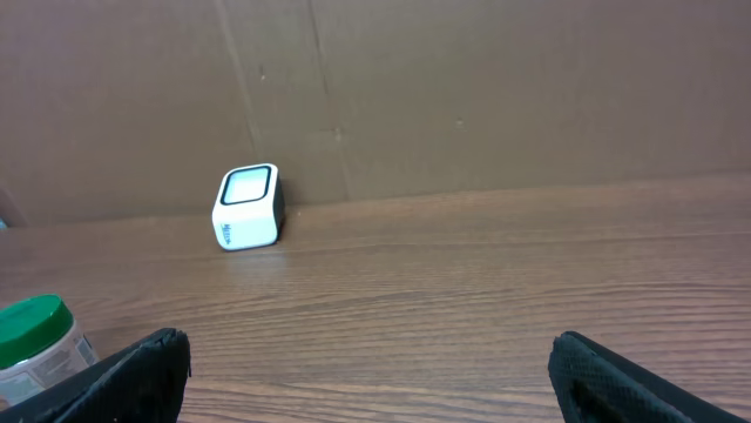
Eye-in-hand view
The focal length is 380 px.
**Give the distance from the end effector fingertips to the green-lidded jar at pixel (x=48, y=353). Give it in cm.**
~36.4 centimetres.

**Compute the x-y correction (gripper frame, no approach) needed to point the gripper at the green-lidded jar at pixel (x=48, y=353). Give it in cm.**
27.5 centimetres to the left, then 17.1 centimetres down.

